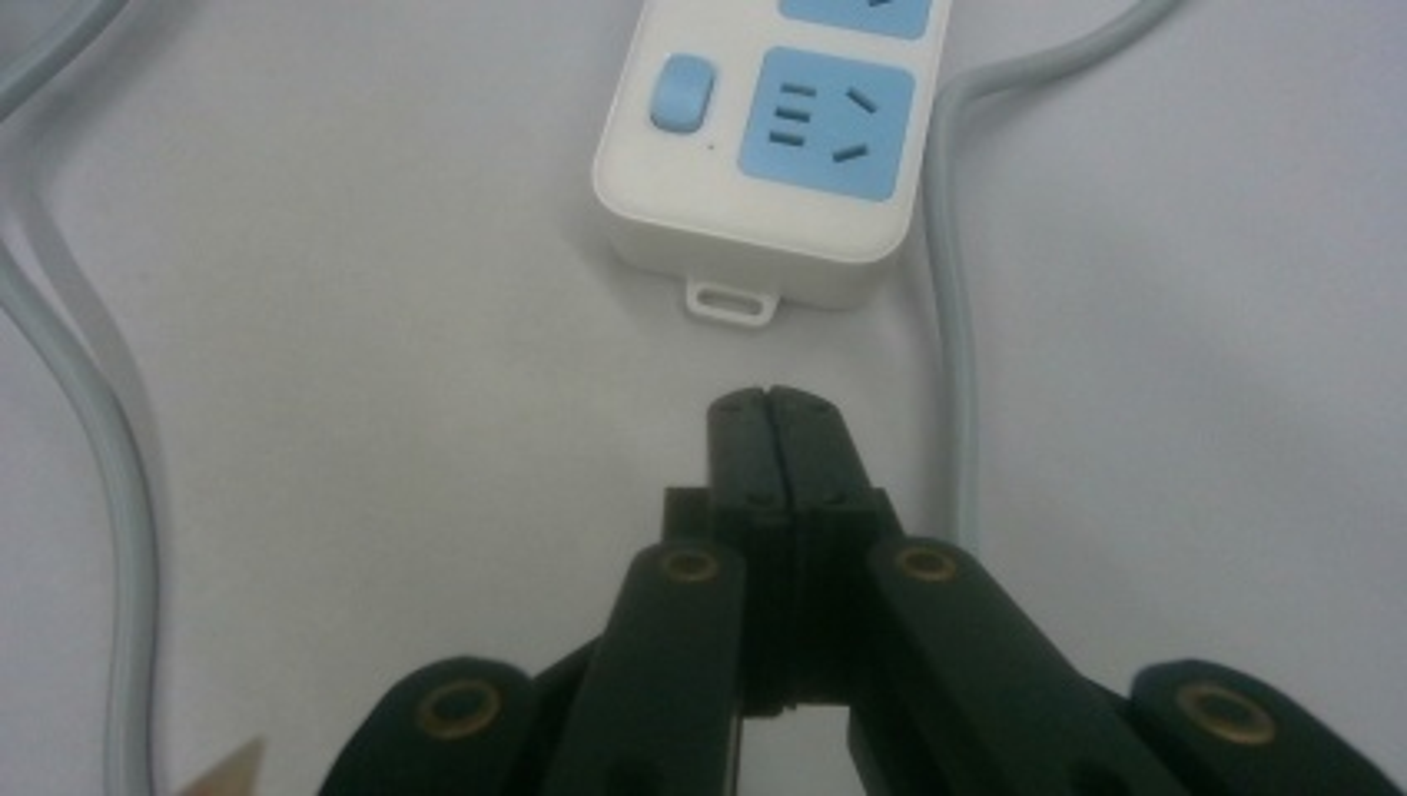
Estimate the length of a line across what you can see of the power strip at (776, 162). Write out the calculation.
Real size: about 7.1 cm
Edges: (595, 162), (920, 162)
Apparent size = 920 - 595 = 325 px
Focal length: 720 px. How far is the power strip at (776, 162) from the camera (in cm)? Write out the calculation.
Depth = focal length * real size / apparent size = 720 * 7.1 / 325 = 15.7 cm
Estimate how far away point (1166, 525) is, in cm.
16.4
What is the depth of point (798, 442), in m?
0.097
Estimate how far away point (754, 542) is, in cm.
8.2
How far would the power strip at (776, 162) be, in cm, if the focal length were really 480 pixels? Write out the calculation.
Depth = focal length * real size / apparent size = 480 * 7.1 / 325 = 10.5 cm
